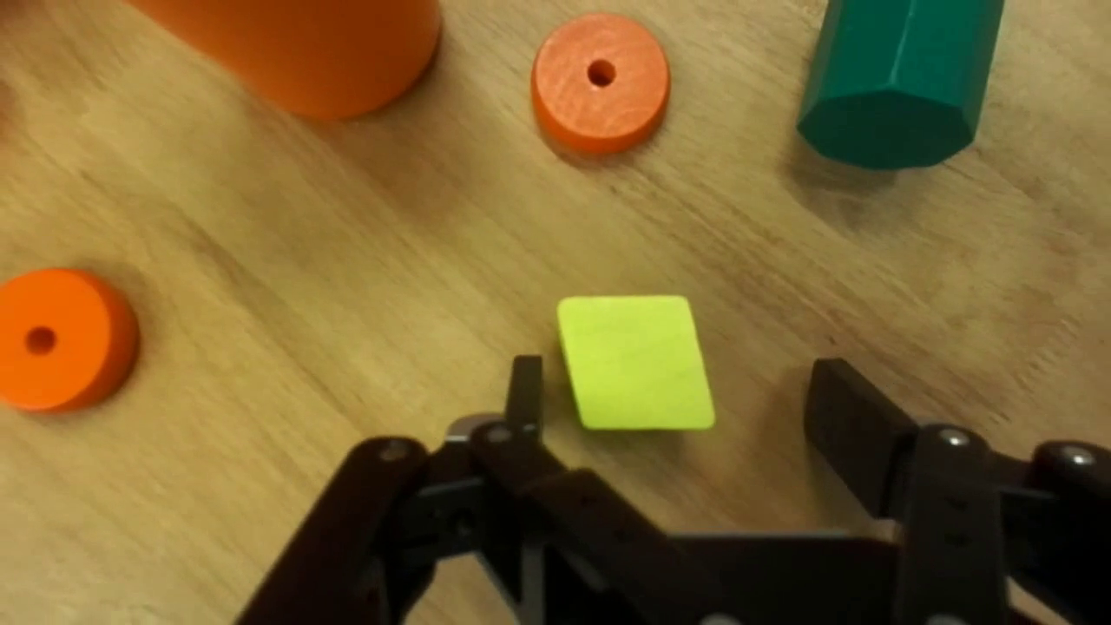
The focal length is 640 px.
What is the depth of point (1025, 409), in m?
0.17
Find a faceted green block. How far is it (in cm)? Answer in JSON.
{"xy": [898, 82], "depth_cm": 13.9}
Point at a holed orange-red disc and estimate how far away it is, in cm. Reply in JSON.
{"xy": [599, 100], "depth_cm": 16.6}
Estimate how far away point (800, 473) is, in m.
0.17
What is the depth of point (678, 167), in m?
0.17
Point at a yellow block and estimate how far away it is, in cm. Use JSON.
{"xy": [638, 364], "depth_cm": 13.3}
